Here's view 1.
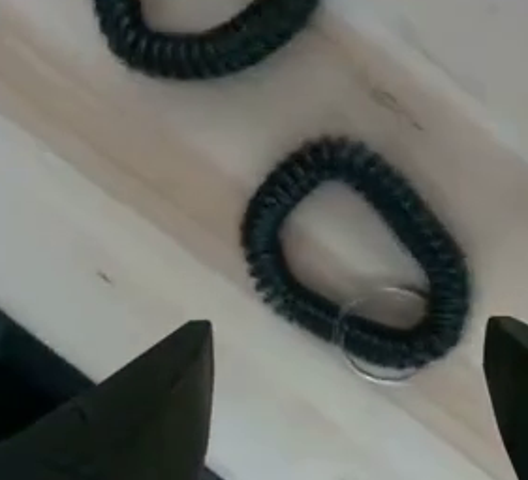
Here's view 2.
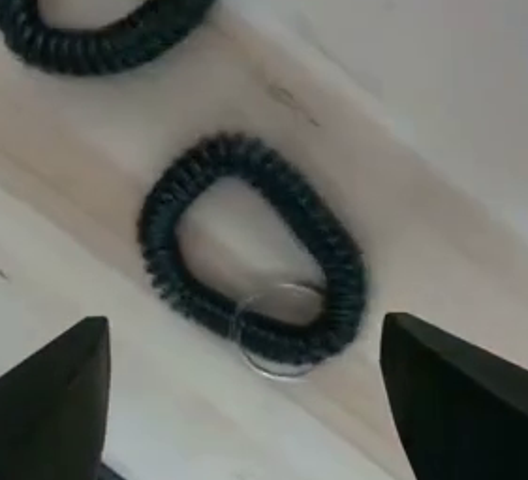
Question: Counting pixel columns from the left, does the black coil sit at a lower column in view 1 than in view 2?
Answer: no

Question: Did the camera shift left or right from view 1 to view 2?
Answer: right

